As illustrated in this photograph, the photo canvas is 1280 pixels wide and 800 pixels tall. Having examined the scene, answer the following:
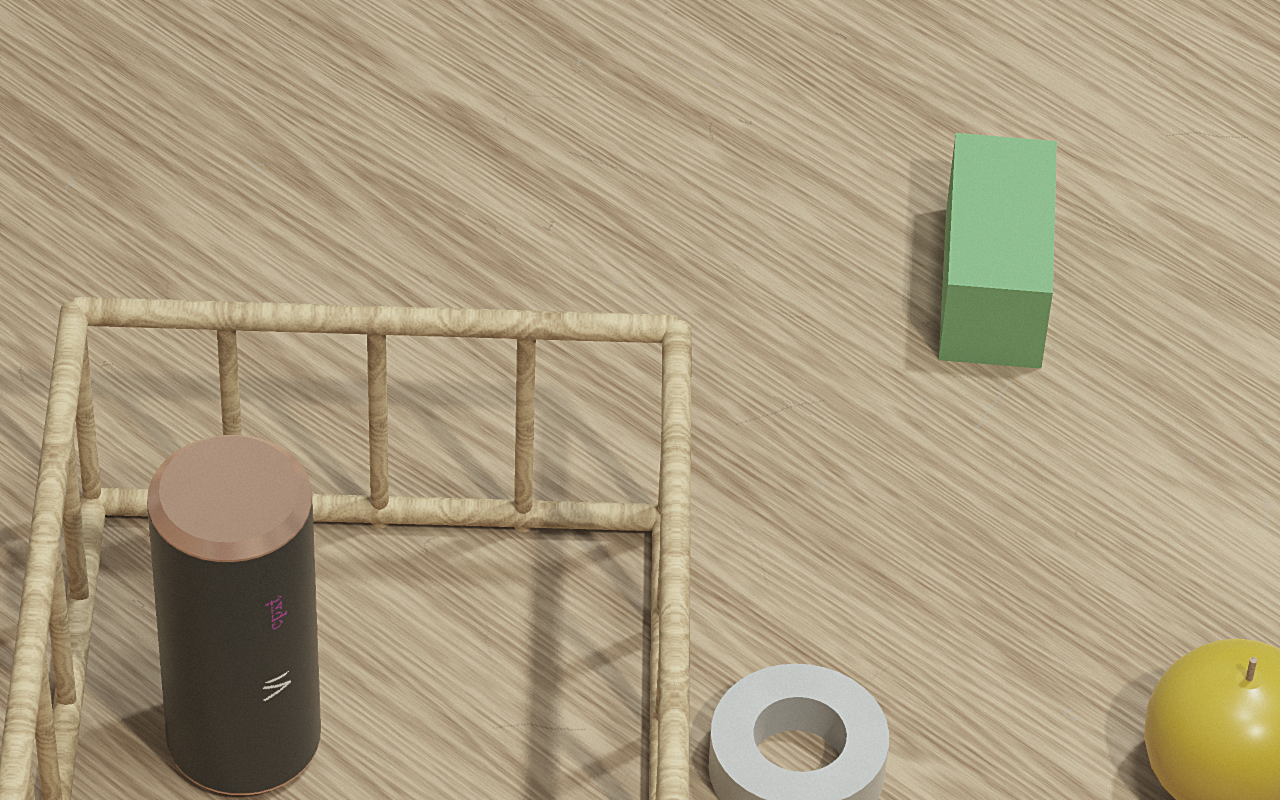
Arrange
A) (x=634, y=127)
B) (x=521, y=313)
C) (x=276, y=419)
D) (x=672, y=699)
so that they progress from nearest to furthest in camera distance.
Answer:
1. (x=672, y=699)
2. (x=521, y=313)
3. (x=276, y=419)
4. (x=634, y=127)

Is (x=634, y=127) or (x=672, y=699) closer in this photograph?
(x=672, y=699)

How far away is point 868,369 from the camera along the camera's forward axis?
1.637 meters

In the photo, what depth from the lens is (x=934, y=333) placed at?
5.413ft

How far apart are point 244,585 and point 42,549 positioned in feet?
0.226

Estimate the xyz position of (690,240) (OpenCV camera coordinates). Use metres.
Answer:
(0.019, -0.061, 1.678)

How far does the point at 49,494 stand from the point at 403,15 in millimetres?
380

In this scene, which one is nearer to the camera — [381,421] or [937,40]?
[381,421]

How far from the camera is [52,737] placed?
1.447 metres

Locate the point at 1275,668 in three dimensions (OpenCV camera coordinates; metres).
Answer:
(0.214, 0.090, 1.476)

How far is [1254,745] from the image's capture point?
146.2 centimetres

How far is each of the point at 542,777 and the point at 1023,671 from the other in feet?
0.577

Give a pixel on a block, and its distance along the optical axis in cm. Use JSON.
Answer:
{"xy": [998, 251], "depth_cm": 162.2}

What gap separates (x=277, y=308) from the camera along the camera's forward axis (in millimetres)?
1496

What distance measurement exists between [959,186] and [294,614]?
34.6cm

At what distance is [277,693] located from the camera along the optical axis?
1458mm

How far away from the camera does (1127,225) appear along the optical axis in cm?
169.0

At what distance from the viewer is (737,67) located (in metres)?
1.741
